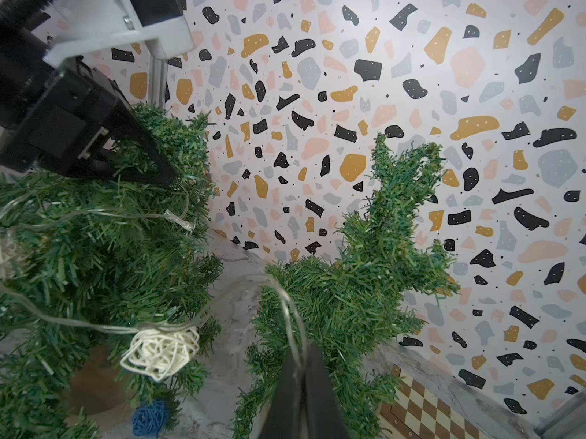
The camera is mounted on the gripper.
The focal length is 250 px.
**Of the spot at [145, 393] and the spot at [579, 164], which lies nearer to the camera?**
spot at [145, 393]

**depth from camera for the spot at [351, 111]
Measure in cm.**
53.3

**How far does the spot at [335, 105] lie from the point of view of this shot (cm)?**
54.3

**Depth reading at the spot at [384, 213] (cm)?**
21.6

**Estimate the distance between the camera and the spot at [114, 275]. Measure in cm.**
24.3

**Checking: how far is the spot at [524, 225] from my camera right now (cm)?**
45.2

